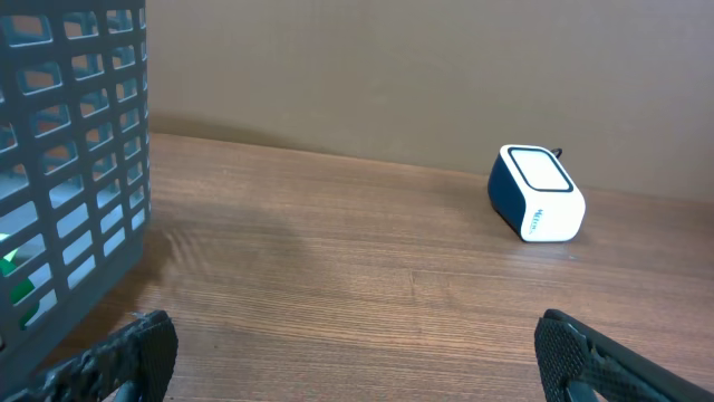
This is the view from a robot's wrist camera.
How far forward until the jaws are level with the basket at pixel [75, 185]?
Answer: Approximately 144 mm.
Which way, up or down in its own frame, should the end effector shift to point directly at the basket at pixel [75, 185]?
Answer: Down.
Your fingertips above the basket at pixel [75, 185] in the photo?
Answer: No.
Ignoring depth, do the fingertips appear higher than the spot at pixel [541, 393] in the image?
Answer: Yes.
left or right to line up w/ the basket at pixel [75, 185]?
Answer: Left!
